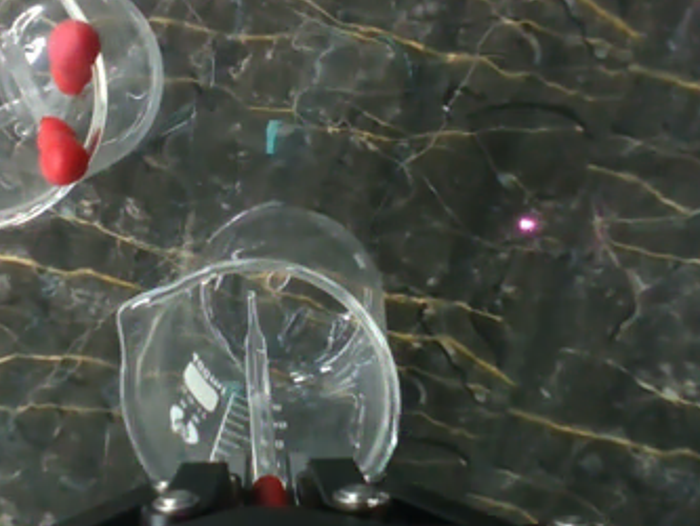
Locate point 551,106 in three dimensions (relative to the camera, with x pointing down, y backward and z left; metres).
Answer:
(-0.061, -0.370, -0.078)

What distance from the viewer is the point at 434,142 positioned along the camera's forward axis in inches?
14.71

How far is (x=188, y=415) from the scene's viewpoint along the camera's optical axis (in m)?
0.330

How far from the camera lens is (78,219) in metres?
0.382

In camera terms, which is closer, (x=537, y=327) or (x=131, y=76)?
(x=131, y=76)

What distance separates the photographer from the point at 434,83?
36.9 centimetres

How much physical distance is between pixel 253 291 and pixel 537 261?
0.376 ft

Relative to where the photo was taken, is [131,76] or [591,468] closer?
[131,76]

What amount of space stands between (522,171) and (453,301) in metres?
0.059

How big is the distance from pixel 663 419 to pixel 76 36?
28.0 cm

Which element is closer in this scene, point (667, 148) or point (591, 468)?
point (667, 148)

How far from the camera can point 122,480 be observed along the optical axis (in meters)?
0.409

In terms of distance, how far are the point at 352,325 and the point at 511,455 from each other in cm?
8.6

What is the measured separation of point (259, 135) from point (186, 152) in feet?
0.100

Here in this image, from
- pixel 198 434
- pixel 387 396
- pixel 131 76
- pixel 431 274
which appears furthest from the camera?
pixel 431 274

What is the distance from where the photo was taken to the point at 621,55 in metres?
0.366

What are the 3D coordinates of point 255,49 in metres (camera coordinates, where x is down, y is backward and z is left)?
(-0.083, -0.366, 0.037)

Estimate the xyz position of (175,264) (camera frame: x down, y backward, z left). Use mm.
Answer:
(1, -387, 72)

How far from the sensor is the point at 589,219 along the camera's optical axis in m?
0.380

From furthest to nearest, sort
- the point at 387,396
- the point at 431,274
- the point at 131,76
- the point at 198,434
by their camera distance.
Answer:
the point at 431,274 → the point at 131,76 → the point at 198,434 → the point at 387,396

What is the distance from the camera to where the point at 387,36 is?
36.5 centimetres

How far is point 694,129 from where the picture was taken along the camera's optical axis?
37.2 centimetres
